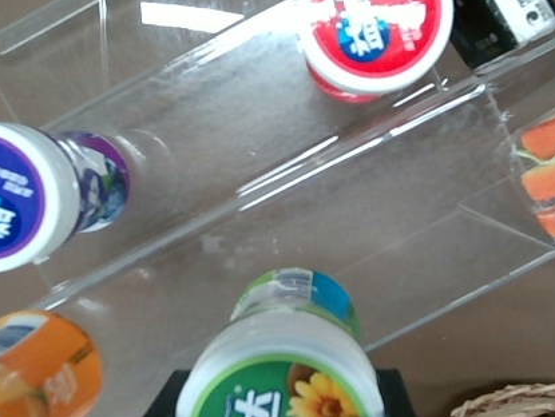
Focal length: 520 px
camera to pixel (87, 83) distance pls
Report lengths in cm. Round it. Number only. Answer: 36
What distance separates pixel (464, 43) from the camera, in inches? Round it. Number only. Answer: 9
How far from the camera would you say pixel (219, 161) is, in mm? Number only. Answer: 353
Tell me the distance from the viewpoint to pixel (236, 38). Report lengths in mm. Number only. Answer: 344
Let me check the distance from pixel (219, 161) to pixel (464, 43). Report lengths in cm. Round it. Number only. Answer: 18
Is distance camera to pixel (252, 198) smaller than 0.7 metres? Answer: Yes.
